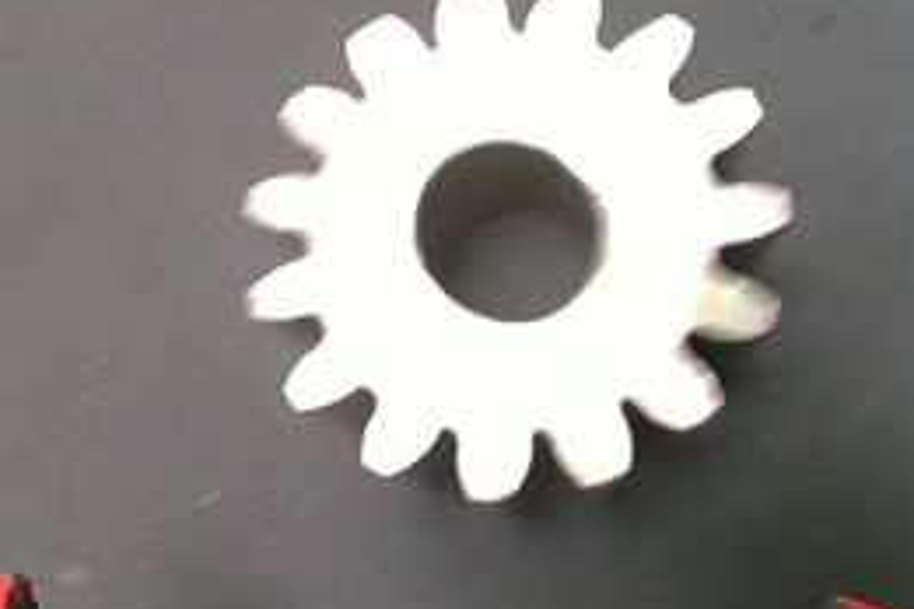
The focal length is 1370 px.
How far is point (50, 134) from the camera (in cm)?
14.4
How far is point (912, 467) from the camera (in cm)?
12.2
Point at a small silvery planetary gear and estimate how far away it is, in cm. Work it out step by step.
Location: (569, 99)
Edges: (518, 29), (518, 488)
Size in pixels = 488 - 29 = 459 px
Physical size ≈ 3.9 cm
Distance from the camera = focal length * physical size / size in pixels = 1370 * 3.9 / 459 = 11.6 cm
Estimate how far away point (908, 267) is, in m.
0.124
